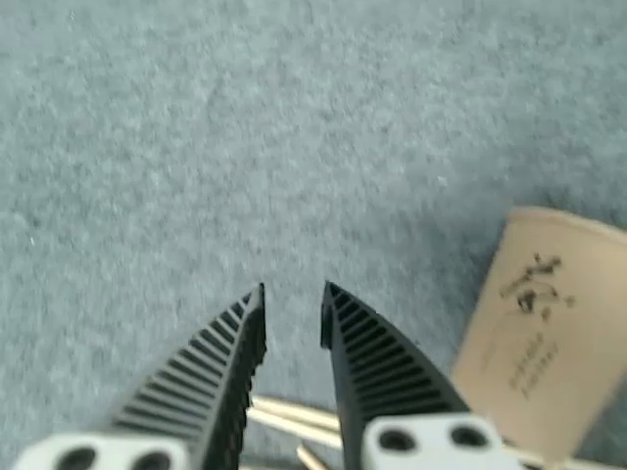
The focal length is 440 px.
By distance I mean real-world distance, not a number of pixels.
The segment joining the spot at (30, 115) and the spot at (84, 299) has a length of 5.5in.
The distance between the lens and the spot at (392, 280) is 9.7in.
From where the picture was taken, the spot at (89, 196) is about 11.4in away.
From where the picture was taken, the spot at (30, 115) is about 12.1in away.
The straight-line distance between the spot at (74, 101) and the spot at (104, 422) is 11.2in.
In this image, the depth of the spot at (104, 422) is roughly 3.3in.
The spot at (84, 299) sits 10.8in from the camera.
